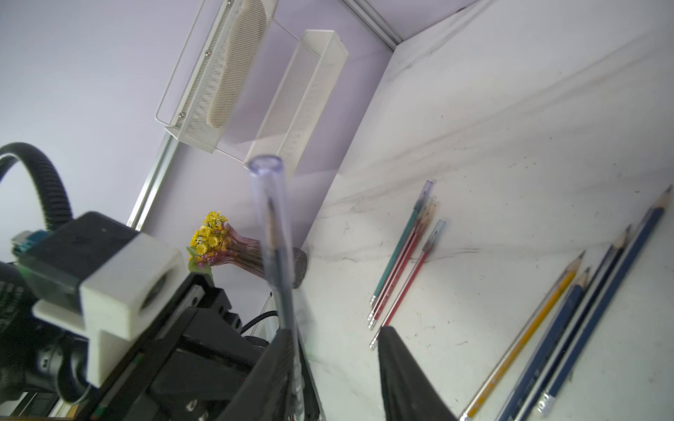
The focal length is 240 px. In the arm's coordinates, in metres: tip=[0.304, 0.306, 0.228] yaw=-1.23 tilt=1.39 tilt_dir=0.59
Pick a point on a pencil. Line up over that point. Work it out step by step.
Pencil: at (567, 275)
Going straight down, the gripper lands at: (551, 401)
Gap right in the picture ≈ 0.056 m
Gap up in the picture ≈ 0.072 m
Picture right, in the arm's axes = (cos(yaw), sin(yaw)) = (cos(-1.23), sin(-1.23)) = (0.334, -0.942)
Picture up, in the arm's axes = (-sin(yaw), cos(yaw)) = (0.942, 0.334)
Move = gap right × picture right + gap up × picture up = 0.056 × (0.334, -0.942) + 0.072 × (0.942, 0.334) = (0.087, -0.029) m
Target = tip + move = (0.304, 0.306) + (0.087, -0.029) = (0.391, 0.277) m
Length of the move = √(0.087² + (-0.029)²) = 0.092 m
Lined up before the move (within 0.02 m)? 0.092 ≥ 0.02, so no
